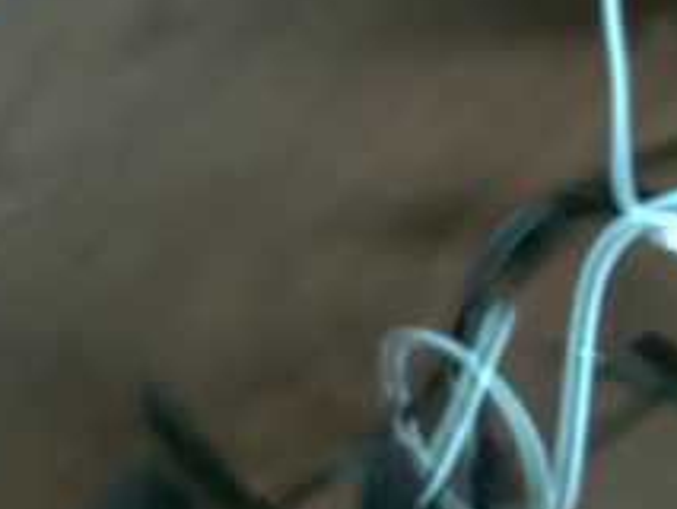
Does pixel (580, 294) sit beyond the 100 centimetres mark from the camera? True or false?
False.
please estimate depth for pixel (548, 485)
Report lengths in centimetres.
39.5
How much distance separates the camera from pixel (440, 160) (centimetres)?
46.7
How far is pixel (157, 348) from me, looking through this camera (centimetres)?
43.9
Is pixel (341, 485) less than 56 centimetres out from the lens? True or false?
True.
